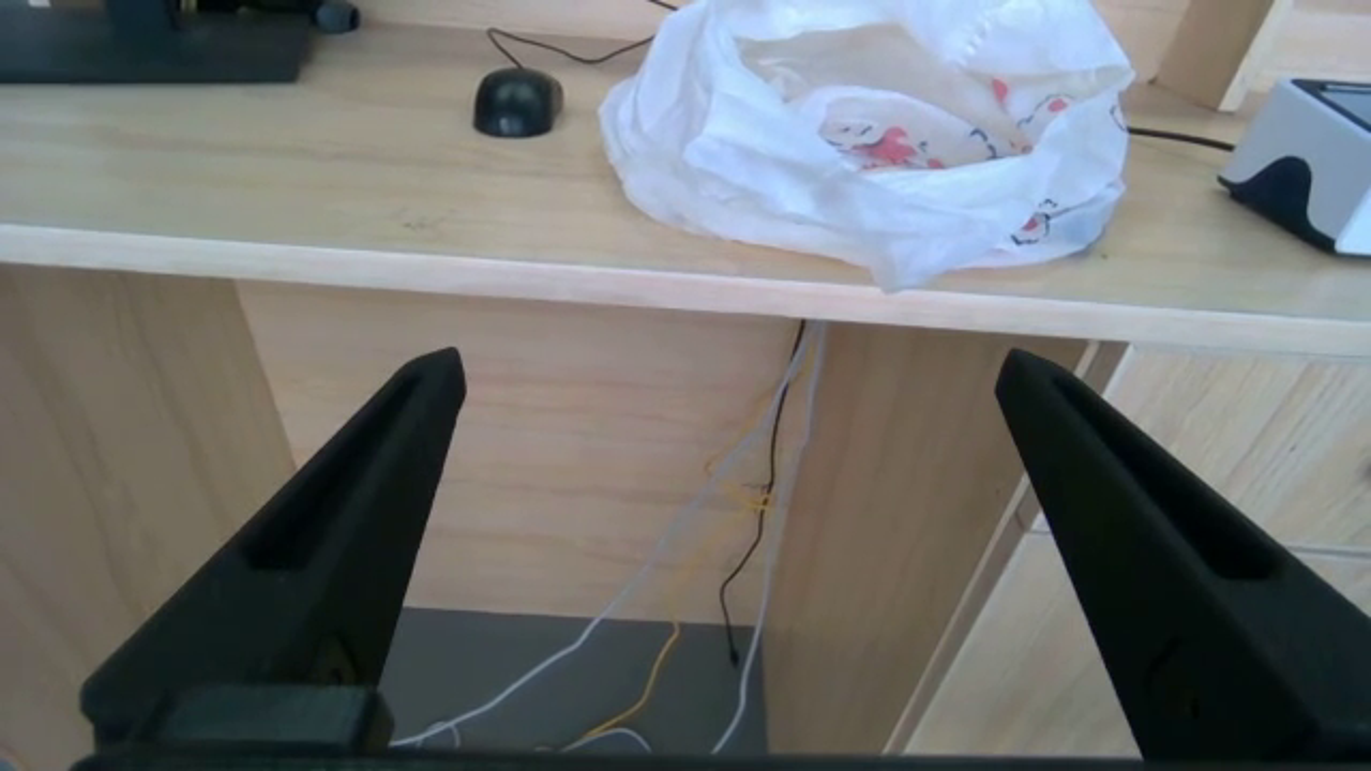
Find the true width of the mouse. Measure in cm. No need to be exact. Around 6 centimetres.
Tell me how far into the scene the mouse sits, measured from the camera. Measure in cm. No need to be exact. Around 44 centimetres.
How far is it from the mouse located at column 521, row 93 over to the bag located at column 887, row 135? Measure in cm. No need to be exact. Around 24 centimetres.
